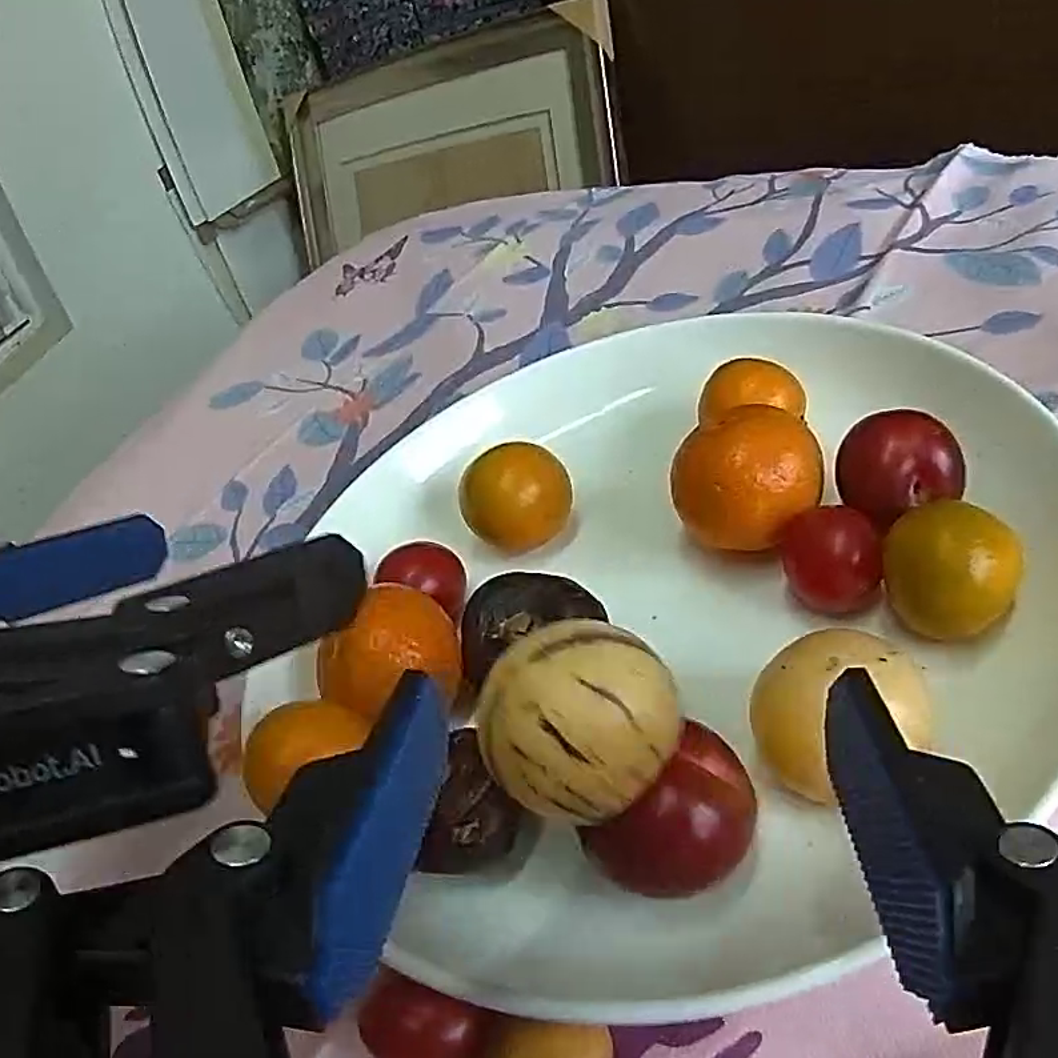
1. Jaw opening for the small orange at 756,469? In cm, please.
Maybe 4.7 cm.
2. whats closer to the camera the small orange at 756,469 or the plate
The plate, by the look of it.
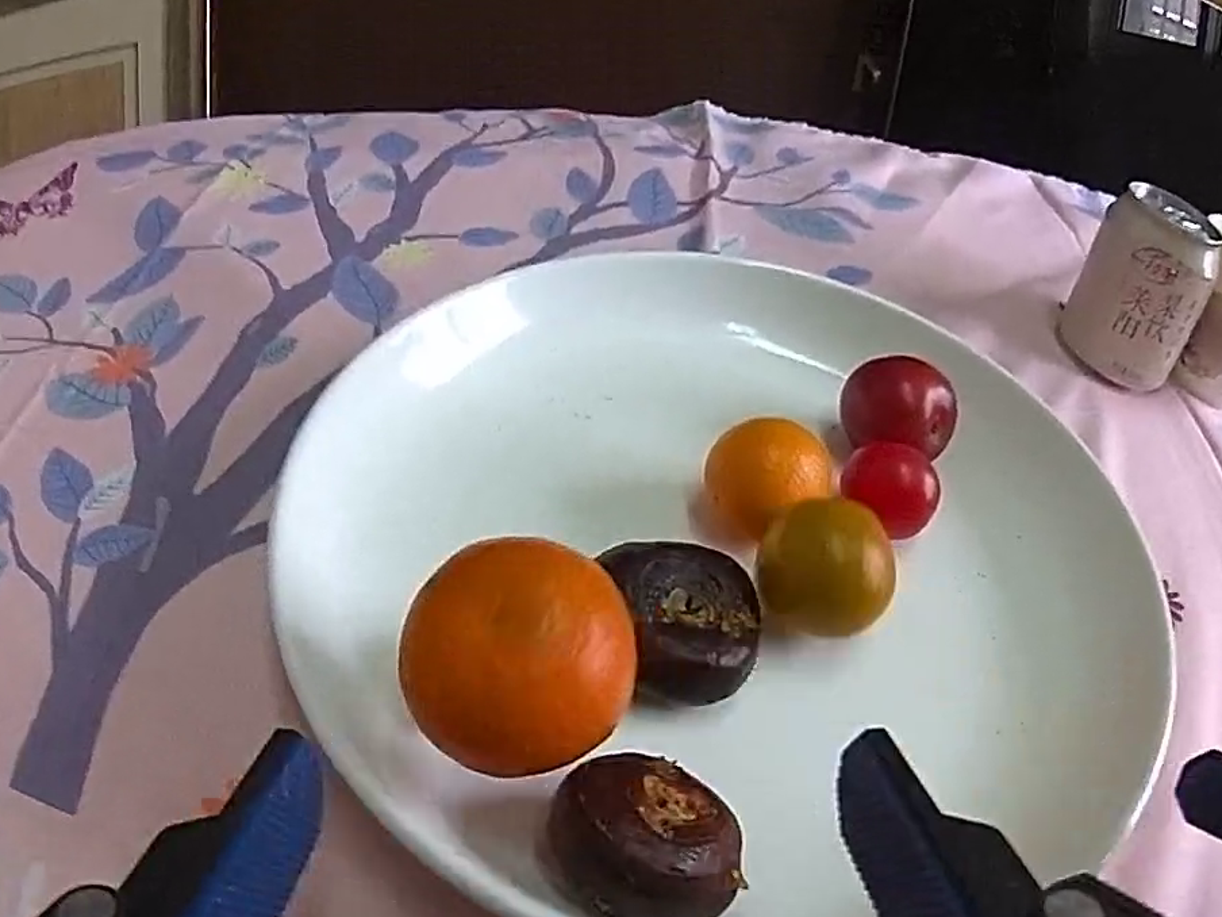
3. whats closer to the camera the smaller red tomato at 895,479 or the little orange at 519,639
The little orange, by the look of it.
